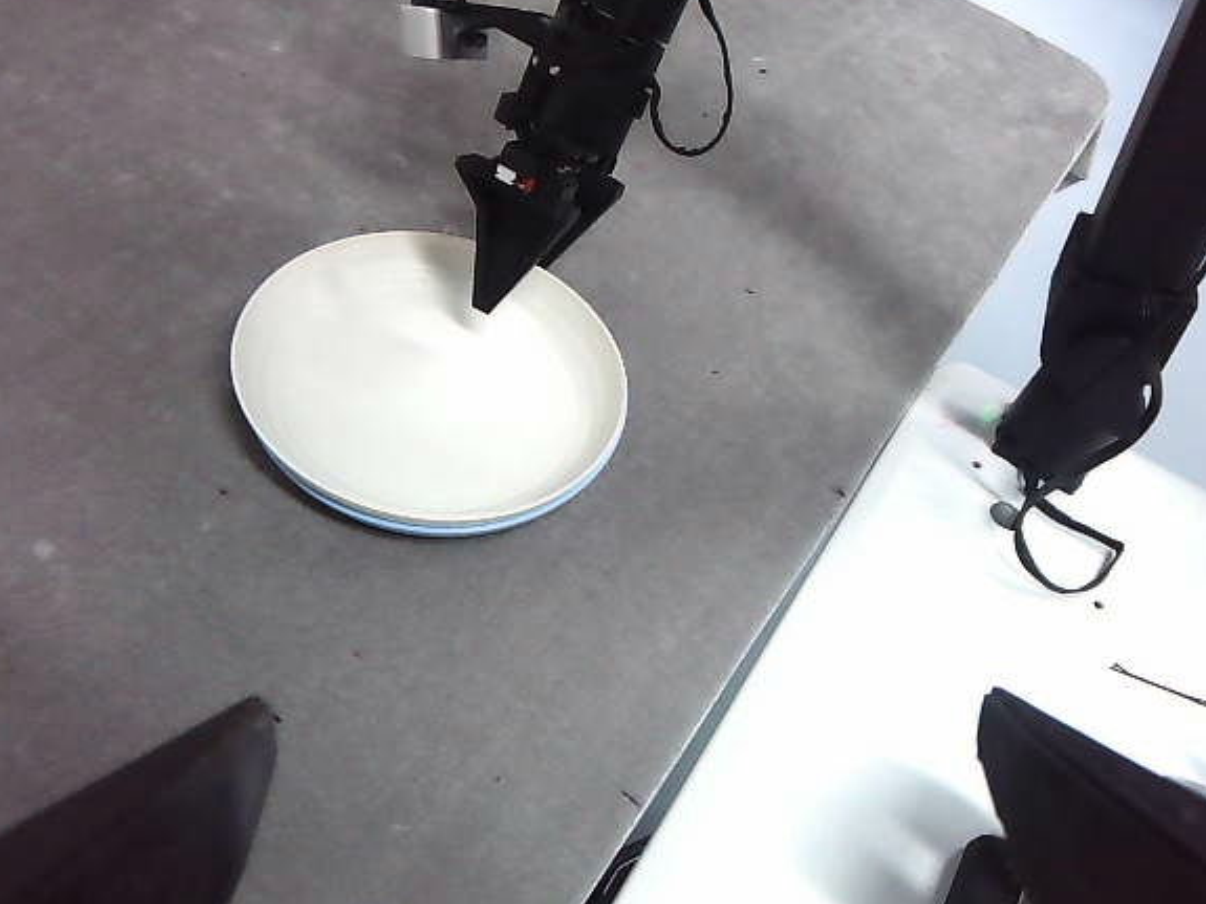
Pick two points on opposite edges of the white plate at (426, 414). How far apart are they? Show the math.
Actual size ≈ 20.2 cm
Opposite edges: (244, 312), (606, 457)
Size in pixels = sqrt((606 - 244)^2 + (457 - 312)^2) = 390 px
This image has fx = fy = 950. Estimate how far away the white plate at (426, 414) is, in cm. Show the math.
Distance from the camera = focal length * actual size / size in pixels = 950 * 20.2 / 390 = 49.2 cm
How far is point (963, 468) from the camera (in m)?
0.575
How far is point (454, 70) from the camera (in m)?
0.707
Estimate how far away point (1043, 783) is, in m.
0.103
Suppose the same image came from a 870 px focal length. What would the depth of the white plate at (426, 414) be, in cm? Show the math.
Distance from the camera = focal length * actual size / size in pixels = 870 * 20.2 / 390 = 45.1 cm
